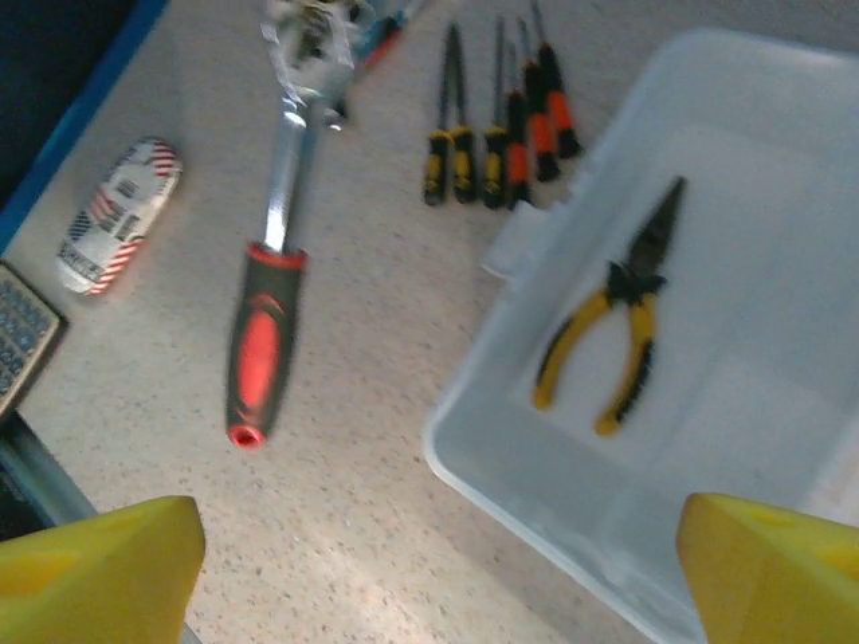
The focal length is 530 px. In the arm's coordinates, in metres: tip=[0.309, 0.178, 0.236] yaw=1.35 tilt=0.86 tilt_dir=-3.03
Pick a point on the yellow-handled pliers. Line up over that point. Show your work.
Yellow-handled pliers: at (634, 282)
Spot straight below the gripper: (579, 514)
Error right in the picture ≈ 0.044 m
Error up in the picture ≈ 0.127 m
Picture right, in the arm's axes = (cos(yaw), sin(yaw)) = (cos(1.35), sin(1.35)) = (0.219, 0.976)
Picture up, in the arm's axes = (-sin(yaw), cos(yaw)) = (-0.976, 0.219)
Move = error right × picture right + error up × picture up = 0.044 × (0.219, 0.976) + 0.127 × (-0.976, 0.219) = (-0.114, 0.071) m
New position = tip + move = (0.309, 0.178) + (-0.114, 0.071) = (0.195, 0.249) m
Length of the move = √((-0.114)² + 0.071²) = 0.134 m
Already lined up (within 0.02 m)? 0.134 ≥ 0.02, so no
